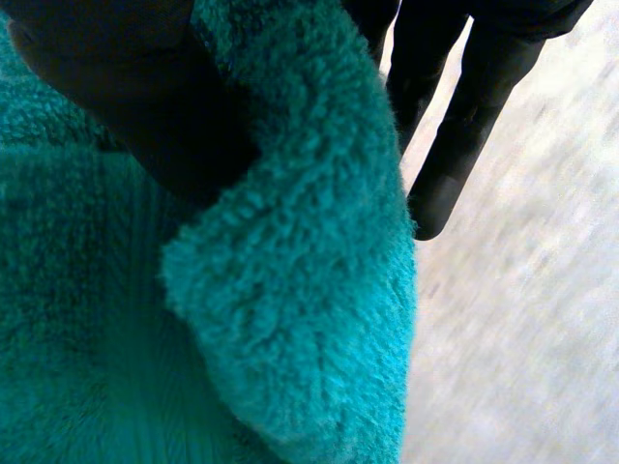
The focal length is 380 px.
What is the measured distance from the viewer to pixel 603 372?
0.518m

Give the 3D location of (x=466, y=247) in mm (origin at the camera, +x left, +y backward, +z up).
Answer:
(-219, -520, -26)

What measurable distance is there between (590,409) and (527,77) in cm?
47.3

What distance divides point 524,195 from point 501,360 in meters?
0.230

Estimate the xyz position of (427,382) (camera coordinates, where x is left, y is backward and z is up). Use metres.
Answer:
(-0.158, -0.496, -0.201)

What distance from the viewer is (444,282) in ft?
1.680

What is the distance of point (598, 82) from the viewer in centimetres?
56.5

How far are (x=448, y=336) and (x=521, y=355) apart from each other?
0.106 metres

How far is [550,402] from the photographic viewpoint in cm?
50.7

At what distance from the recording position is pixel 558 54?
1.850 ft

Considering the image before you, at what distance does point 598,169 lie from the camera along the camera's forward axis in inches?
21.68

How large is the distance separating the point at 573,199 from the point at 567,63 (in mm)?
207

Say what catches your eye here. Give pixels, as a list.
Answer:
- teal towel [291, 291]

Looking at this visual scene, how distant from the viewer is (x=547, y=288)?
524mm

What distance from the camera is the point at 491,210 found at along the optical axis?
1.735ft
